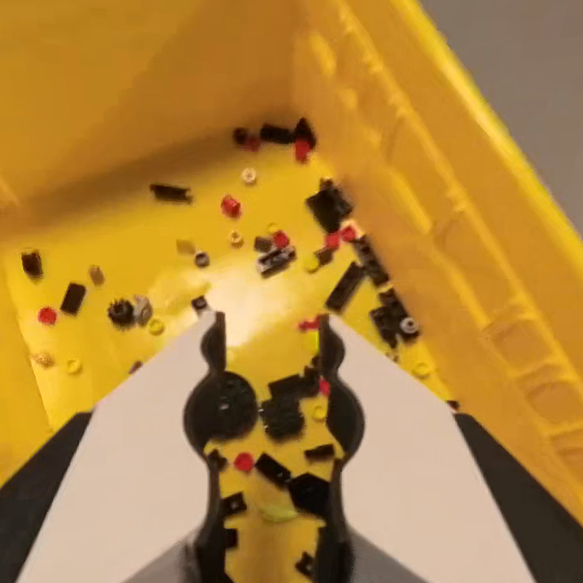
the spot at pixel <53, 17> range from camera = 209 mm
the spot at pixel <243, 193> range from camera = 271 mm
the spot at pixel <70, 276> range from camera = 247 mm
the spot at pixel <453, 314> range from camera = 205 mm
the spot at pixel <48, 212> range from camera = 262 mm
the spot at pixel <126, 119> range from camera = 257 mm
